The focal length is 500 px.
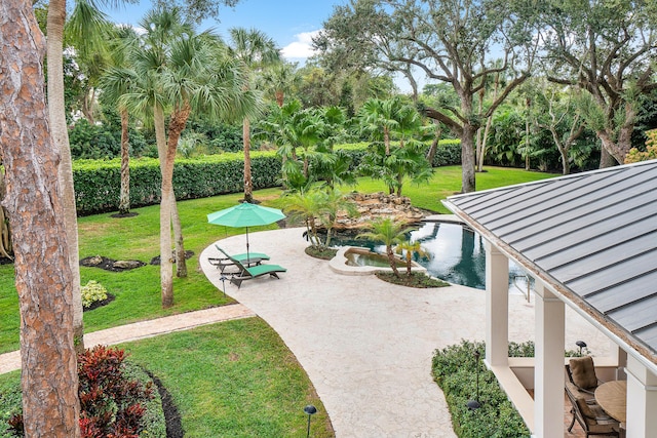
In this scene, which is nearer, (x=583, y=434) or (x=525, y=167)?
(x=583, y=434)

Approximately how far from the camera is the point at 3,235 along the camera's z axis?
15.6m

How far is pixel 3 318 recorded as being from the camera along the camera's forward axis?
11.2m

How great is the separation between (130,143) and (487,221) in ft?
101

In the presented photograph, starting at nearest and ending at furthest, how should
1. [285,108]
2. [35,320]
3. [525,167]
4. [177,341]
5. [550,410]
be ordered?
[35,320] < [550,410] < [177,341] < [285,108] < [525,167]

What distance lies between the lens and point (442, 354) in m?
8.73

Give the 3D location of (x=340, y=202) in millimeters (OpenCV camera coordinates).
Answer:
(405, -564, 17141)

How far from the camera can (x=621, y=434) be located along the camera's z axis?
6047 mm

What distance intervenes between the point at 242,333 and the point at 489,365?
4884 millimetres

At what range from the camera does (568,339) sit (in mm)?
9750

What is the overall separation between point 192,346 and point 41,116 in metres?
5.95

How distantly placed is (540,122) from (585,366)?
101 feet

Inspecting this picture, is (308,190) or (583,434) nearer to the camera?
(583,434)

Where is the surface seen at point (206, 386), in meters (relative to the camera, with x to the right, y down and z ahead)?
(-1.98, 2.72, 8.12)

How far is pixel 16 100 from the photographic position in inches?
182

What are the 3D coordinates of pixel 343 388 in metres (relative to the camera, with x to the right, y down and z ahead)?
(0.24, 2.75, 8.12)

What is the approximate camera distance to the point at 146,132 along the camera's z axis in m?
35.0

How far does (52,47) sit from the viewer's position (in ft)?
25.7

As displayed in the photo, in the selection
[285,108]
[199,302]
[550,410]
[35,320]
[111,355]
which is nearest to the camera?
[35,320]

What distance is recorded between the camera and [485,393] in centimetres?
730

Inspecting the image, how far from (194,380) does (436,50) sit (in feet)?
68.2

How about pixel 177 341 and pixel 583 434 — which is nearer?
pixel 583 434

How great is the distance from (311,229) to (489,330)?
34.2 feet
